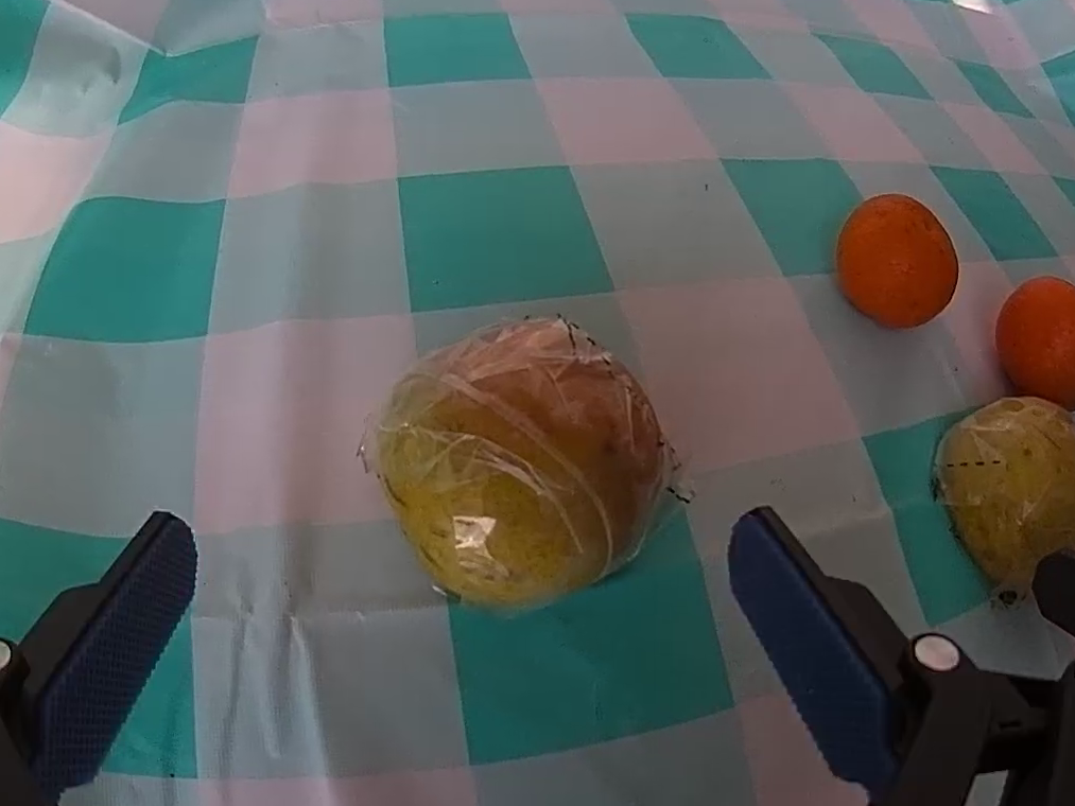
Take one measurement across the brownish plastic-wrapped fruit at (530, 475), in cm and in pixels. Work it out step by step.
True size ≈ 5.4 cm
Edge pixels: (462, 341), (586, 585)
Size in pixels = sqrt((586 - 462)^2 + (585 - 341)^2) = 274 px
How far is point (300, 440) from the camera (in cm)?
15.0
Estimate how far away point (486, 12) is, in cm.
27.9
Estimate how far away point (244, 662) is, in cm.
11.8
